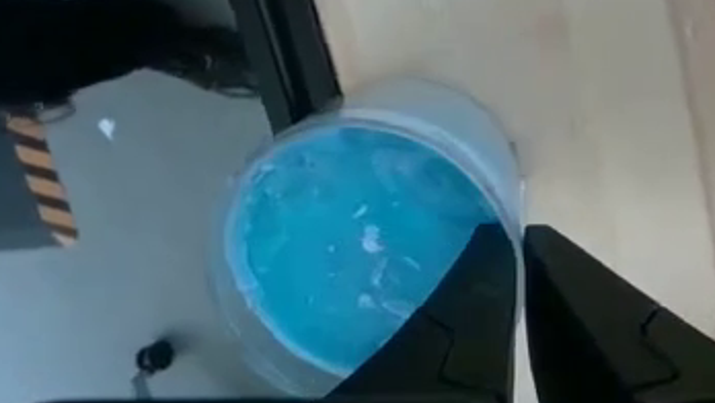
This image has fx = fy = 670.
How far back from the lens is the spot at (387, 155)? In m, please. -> 0.123 m
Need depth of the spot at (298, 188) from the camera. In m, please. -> 0.127 m
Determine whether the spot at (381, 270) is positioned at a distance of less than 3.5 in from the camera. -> no
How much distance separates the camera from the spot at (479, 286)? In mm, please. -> 81 mm
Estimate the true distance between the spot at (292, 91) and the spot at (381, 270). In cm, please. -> 4.9 cm
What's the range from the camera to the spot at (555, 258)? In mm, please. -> 89 mm
